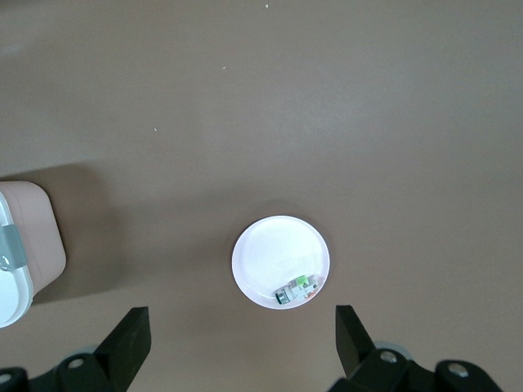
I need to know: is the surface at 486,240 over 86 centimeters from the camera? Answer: No
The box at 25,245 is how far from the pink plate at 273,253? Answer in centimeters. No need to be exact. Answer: 41
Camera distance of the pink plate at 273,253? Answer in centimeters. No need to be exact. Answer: 61
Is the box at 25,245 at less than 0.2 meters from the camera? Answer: No
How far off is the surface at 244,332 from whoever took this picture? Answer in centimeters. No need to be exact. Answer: 64
